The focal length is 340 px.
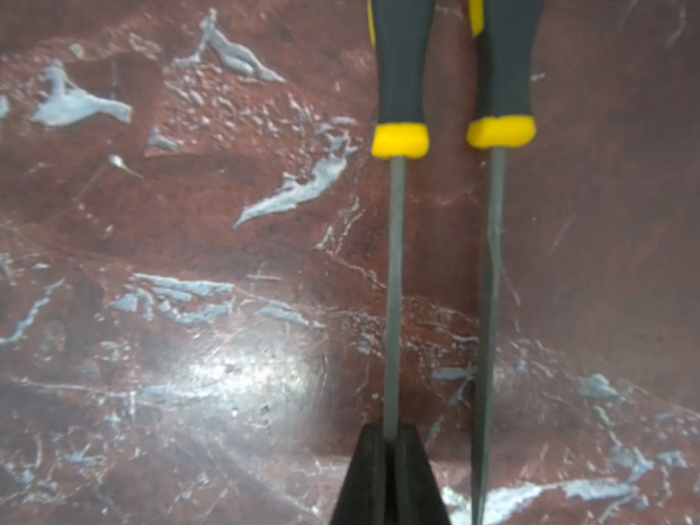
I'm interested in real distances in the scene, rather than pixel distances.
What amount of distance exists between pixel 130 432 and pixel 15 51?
104 mm

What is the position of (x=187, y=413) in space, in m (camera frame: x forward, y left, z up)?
(0.113, 0.048, -0.043)

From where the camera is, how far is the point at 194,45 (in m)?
0.089

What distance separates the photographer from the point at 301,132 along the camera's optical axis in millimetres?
90

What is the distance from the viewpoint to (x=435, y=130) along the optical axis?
0.281 ft

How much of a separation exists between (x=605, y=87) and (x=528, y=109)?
3.0 centimetres

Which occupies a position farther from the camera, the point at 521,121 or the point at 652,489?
the point at 652,489

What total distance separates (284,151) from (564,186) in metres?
0.074

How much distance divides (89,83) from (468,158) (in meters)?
0.100

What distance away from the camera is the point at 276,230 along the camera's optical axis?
97mm

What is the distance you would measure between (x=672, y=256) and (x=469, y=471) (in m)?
0.082

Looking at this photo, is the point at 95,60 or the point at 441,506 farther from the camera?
the point at 95,60

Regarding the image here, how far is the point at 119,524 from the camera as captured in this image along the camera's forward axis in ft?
0.410

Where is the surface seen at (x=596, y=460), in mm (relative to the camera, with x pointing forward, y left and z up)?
(99, -75, -56)

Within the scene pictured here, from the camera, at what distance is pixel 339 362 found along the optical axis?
103 mm

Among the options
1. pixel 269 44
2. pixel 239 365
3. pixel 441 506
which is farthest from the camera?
pixel 239 365

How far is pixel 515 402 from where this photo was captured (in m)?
0.098

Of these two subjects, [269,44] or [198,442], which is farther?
[198,442]

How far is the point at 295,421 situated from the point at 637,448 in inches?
4.05

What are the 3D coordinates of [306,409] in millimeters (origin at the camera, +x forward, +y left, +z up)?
(107, 12, -41)

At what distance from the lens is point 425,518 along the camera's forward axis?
0.064 metres

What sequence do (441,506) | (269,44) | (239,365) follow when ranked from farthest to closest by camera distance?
(239,365) → (269,44) → (441,506)

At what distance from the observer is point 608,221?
3.32 inches
